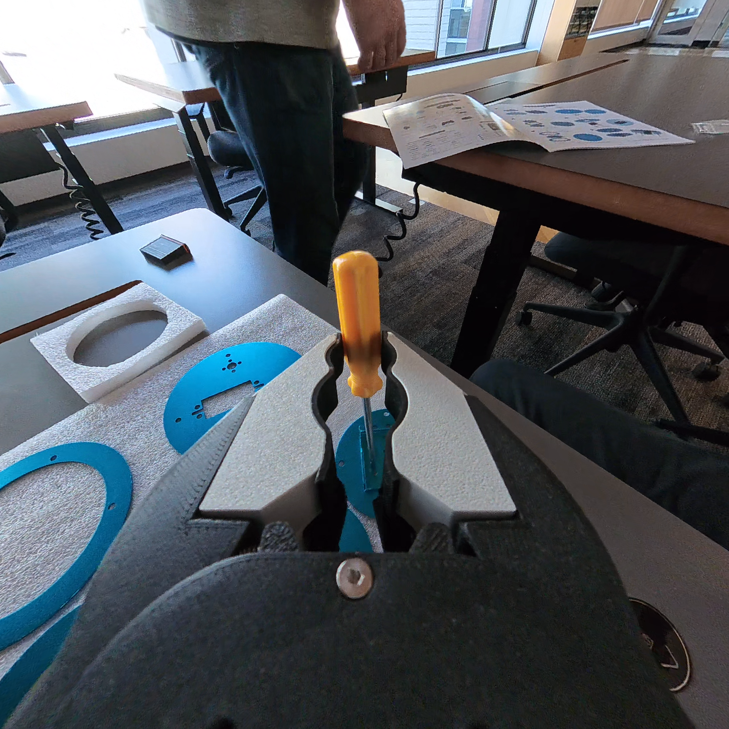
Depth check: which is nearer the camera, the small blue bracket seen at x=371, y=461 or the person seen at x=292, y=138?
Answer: The small blue bracket
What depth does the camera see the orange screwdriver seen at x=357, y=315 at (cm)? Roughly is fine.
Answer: Approx. 13 cm
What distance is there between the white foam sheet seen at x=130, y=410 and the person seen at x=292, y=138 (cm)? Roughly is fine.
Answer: Approx. 60 cm
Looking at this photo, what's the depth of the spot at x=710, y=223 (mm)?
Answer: Approx. 316 mm
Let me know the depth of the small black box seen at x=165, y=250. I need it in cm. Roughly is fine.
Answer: Approx. 40 cm
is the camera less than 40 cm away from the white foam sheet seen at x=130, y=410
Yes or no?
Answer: Yes
